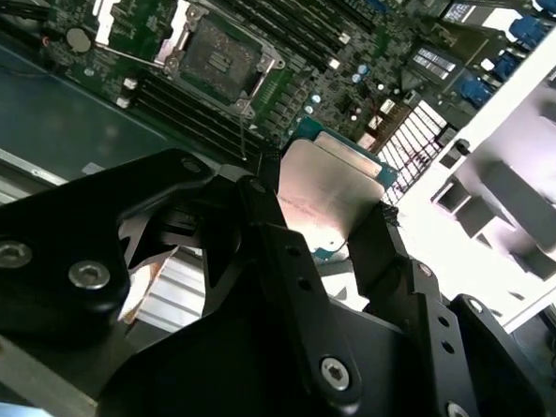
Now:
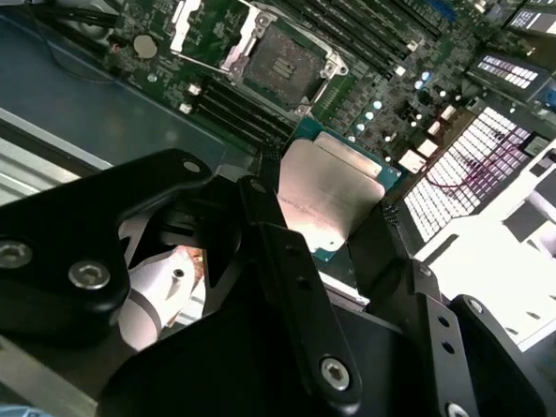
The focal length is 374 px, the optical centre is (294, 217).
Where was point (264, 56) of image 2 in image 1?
[199, 50]
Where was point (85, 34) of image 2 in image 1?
[22, 27]
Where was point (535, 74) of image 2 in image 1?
[453, 65]
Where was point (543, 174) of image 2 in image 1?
[454, 166]
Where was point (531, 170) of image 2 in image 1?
[441, 161]
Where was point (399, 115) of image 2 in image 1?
[340, 109]
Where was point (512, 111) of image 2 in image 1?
[440, 103]
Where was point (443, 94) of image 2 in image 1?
[381, 87]
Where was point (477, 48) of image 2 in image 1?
[414, 41]
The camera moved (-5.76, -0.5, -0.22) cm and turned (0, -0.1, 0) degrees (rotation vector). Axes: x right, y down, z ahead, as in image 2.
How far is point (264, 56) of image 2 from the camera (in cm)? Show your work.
Same point in image 1: (199, 50)
Lens distortion: small
Without the rotation = (199, 50) rotated by (0, 0.1, 0) degrees = (200, 50)
Parallax in x = 200 - 264 = -64 px
Pixels from centre = 200 - 294 = -94 px
Depth = (focal length * move right - pixels from centre * move ahead) / parallax = (374 * (-5.76) - (-94) * (-0.22)) / (-64) = (-2154.24 - 20.68) / (-64) = -2174.92 / (-64) = 34.0 cm
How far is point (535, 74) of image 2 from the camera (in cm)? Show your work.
Same point in image 1: (453, 65)
Lens distortion: small
Without the rotation = (453, 65) rotated by (0, 0.1, 0) degrees = (454, 65)
Parallax in x = 454 - 535 = -81 px
Pixels from centre = 454 - 294 = 160 px
Depth = (focal length * move right - pixels from centre * move ahead) / parallax = (374 * (-5.76) - 160 * (-0.22)) / (-81) = (-2154.24 - (-35.2)) / (-81) = -2119.04 / (-81) = 26.2 cm
